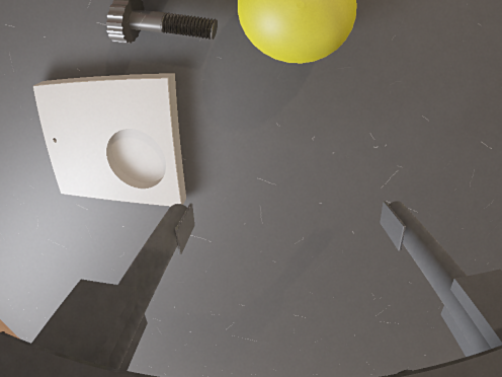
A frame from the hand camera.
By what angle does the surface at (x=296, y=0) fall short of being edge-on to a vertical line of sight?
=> 83°
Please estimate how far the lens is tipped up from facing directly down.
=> 34°
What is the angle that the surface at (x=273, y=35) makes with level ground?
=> 38°
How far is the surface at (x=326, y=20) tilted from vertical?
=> 65°
